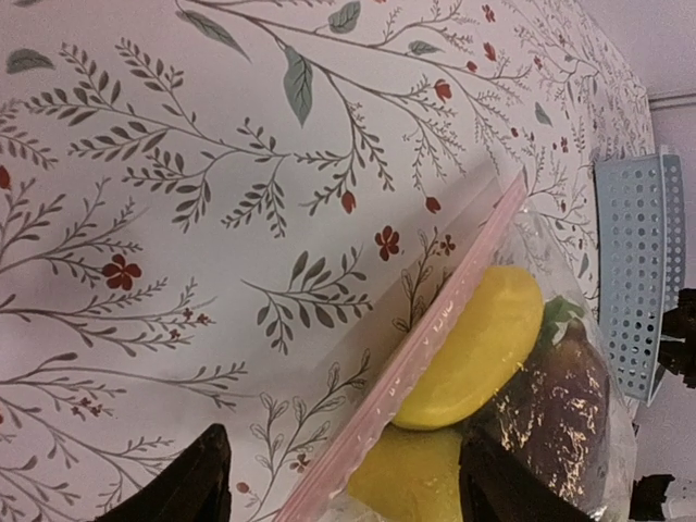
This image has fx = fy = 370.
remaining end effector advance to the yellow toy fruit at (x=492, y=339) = 72 mm
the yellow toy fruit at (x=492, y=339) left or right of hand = right
